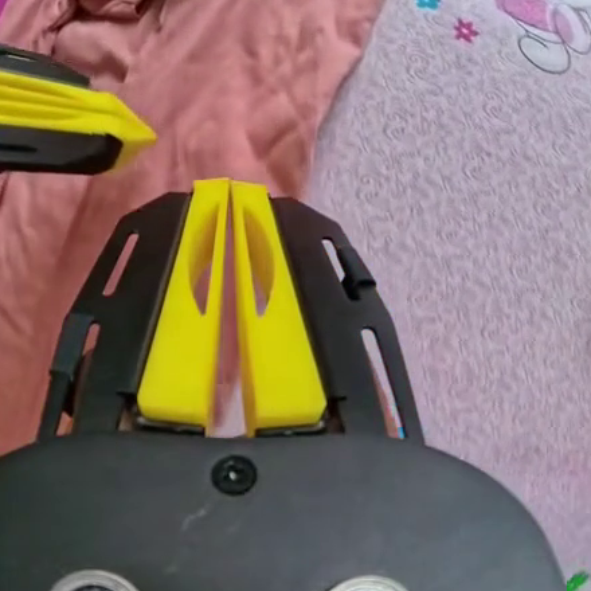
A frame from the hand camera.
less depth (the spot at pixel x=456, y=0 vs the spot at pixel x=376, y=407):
the spot at pixel x=376, y=407
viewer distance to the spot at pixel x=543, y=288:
17 cm
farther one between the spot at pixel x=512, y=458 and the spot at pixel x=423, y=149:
the spot at pixel x=512, y=458
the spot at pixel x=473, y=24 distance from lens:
15 cm
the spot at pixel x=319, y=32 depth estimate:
15 cm
